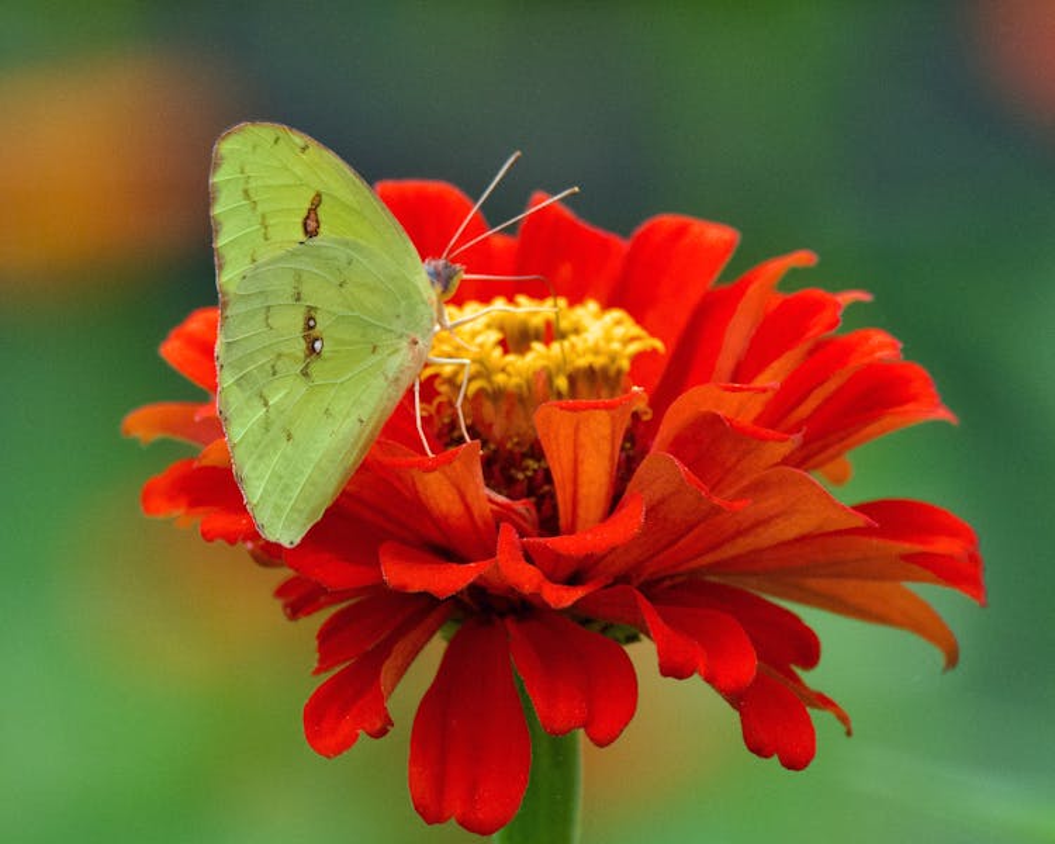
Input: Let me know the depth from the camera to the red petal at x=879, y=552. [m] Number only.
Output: 0.178
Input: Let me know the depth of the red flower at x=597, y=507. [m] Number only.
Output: 0.179
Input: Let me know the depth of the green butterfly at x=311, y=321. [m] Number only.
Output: 0.188
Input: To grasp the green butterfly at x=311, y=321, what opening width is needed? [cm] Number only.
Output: 1.9
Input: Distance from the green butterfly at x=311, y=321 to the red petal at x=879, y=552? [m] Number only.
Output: 0.052
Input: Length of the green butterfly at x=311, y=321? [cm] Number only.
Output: 3.5
